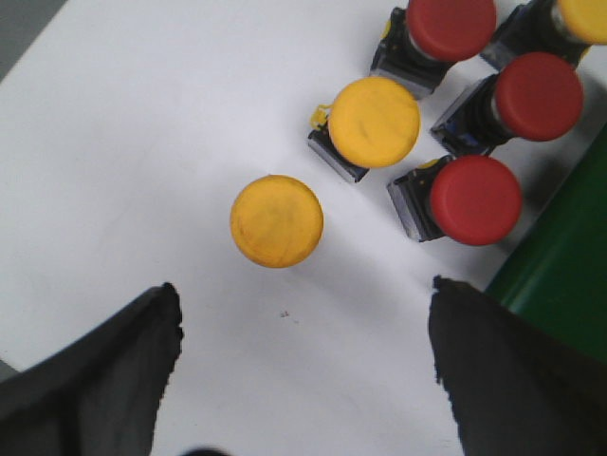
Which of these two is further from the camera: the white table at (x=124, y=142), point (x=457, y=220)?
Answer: the white table at (x=124, y=142)
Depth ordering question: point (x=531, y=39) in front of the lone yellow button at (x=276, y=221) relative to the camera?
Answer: no
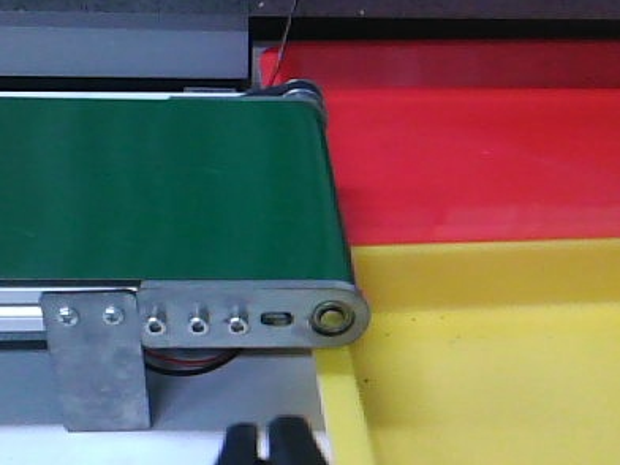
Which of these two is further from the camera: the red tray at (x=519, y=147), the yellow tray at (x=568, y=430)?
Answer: the red tray
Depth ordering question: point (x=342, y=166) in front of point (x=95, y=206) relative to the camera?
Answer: no
